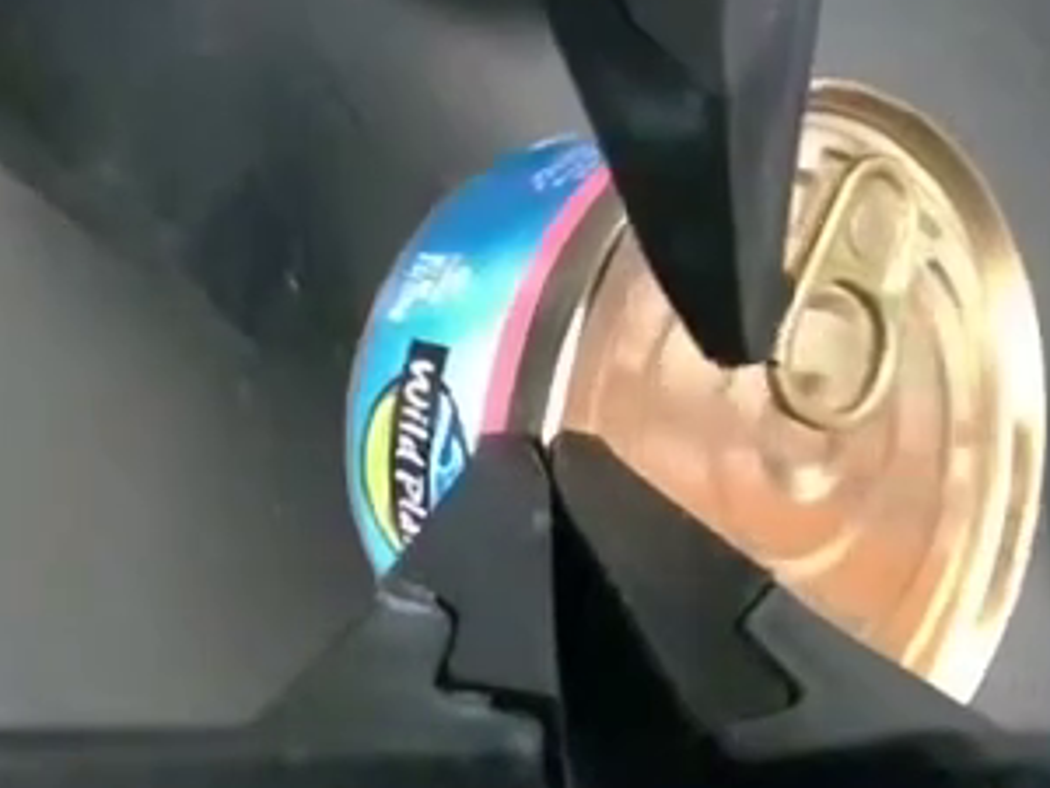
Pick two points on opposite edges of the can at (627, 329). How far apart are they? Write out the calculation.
Real span ≈ 8.1 cm
Endpoints: (393, 277), (1042, 421)
Apparent span = √((1042 - 393)² + (421 - 277)²) = 665 px
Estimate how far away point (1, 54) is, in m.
0.106
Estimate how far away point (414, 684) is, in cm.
6.1
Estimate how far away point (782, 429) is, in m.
0.121
